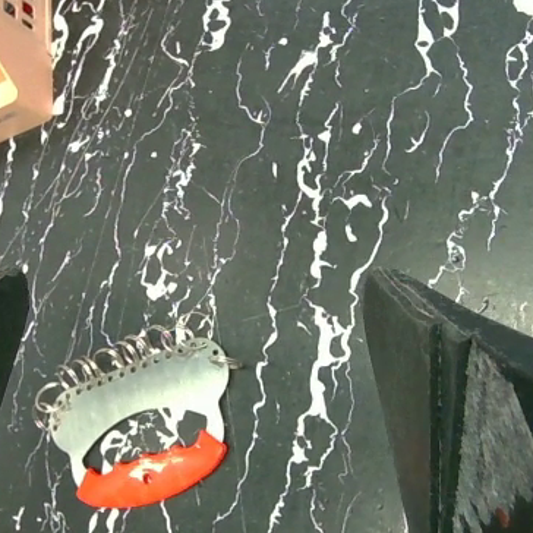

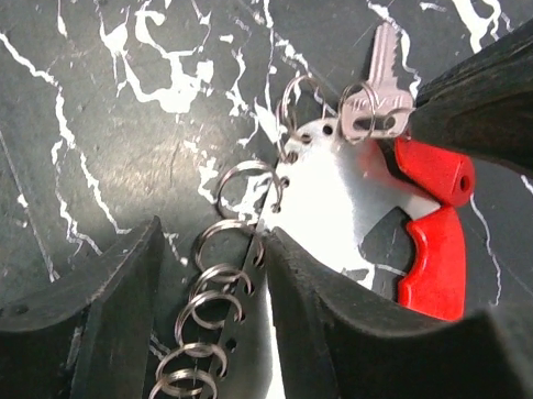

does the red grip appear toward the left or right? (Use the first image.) left
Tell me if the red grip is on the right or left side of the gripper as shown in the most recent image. right
